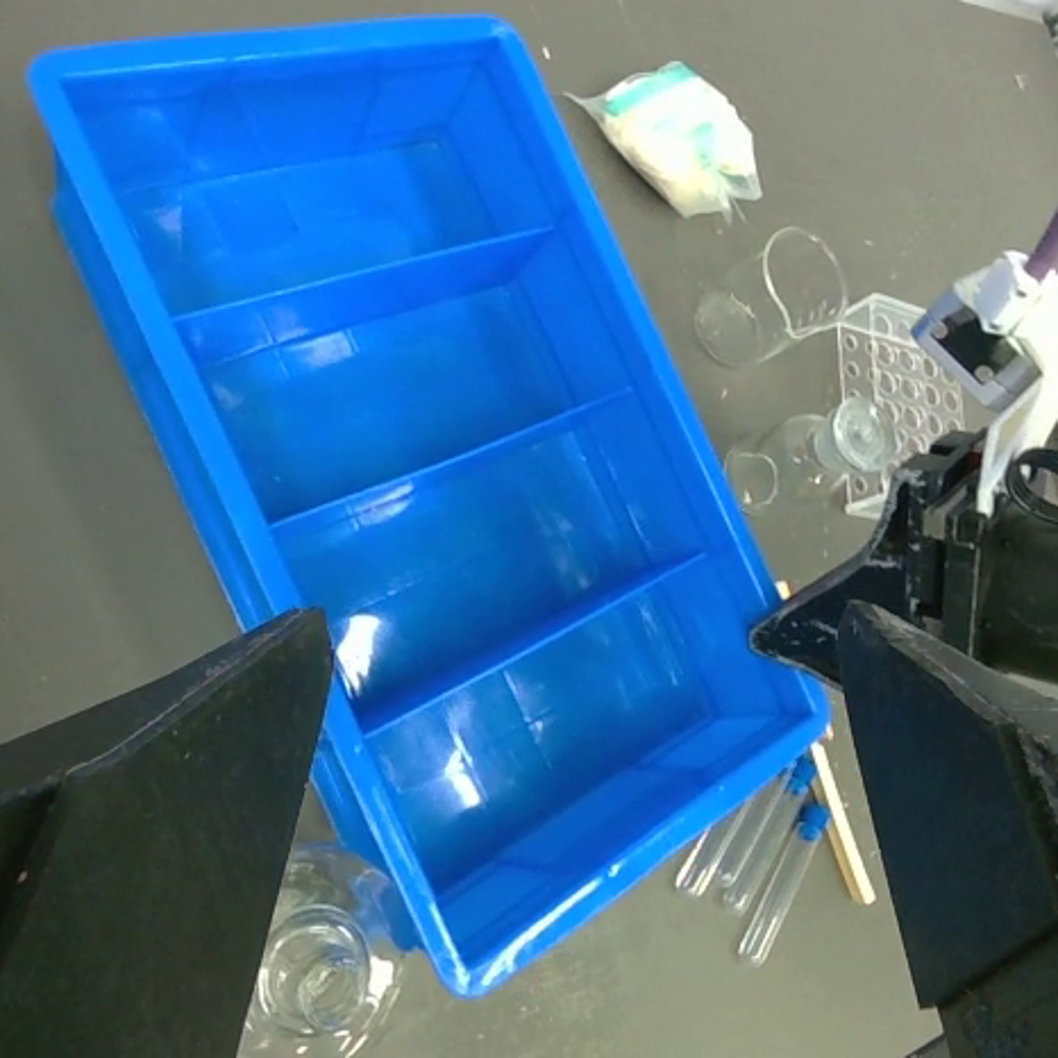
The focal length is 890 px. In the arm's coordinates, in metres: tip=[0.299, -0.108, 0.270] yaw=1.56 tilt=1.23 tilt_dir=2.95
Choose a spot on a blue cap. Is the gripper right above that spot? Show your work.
Blue cap: at (813, 820)
Where the gripper would land: (346, 715)
Error right in the picture ≈ 0.266 m
Error up in the picture ≈ -0.035 m
Picture right, in the arm's axes = (cos(yaw), sin(yaw)) = (cos(1.56), sin(1.56)) = (0.011, 1.000)
Picture up, in the arm's axes = (-sin(yaw), cos(yaw)) = (-1.000, 0.011)
Move = error right × picture right + error up × picture up = 0.266 × (0.011, 1.000) + (-0.035) × (-1.000, 0.011) = (0.038, 0.266) m
Goal = tip + move = (0.299, -0.108) + (0.038, 0.266) = (0.337, 0.158) m
Length of the move = √(0.038² + 0.266²) = 0.269 m
Lined up (within 0.02 m)? 0.269 ≥ 0.02, so no
